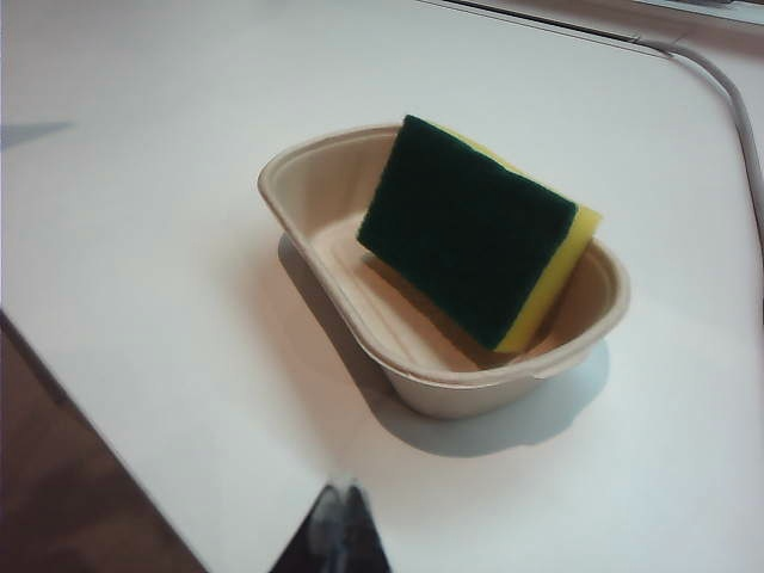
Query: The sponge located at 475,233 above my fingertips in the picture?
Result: yes
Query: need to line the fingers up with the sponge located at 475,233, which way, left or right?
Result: right
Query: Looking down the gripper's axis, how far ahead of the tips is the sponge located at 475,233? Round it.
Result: 15 centimeters
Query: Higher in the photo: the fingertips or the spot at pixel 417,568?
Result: the fingertips
